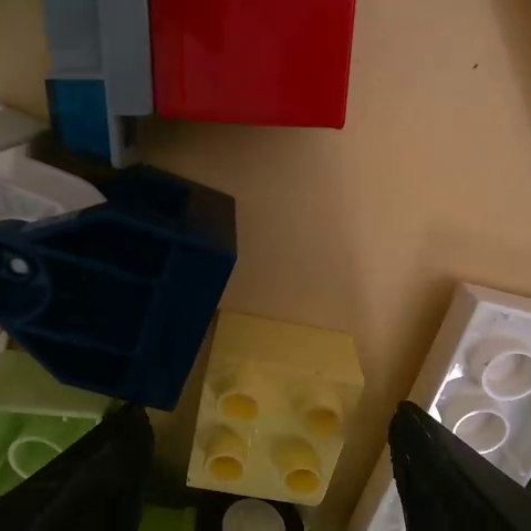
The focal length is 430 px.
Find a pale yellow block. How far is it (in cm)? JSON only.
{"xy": [274, 410], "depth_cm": 9.0}
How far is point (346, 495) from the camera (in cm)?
12.6
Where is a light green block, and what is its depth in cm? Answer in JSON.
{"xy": [27, 425], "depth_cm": 8.6}
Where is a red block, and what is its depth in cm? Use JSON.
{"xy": [252, 56], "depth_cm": 6.1}
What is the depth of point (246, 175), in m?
0.09
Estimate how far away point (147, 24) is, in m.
0.07
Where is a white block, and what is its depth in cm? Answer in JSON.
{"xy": [490, 387], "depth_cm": 9.9}
